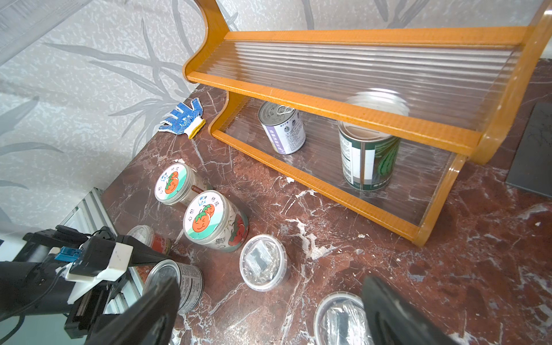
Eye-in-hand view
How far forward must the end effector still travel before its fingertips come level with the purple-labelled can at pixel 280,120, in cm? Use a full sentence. The forward distance from the fingertips along the tool axis to the purple-labelled can at pixel 280,120 is 28.2 cm.
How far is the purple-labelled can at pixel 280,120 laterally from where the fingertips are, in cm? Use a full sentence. The arm's lateral step to align the jaws with the purple-labelled can at pixel 280,120 is 1.6 cm right.
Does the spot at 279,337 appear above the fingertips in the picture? No.
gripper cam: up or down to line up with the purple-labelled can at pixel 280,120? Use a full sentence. In the gripper's camera frame, the direction toward the purple-labelled can at pixel 280,120 is up.
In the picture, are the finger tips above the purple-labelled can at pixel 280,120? No.
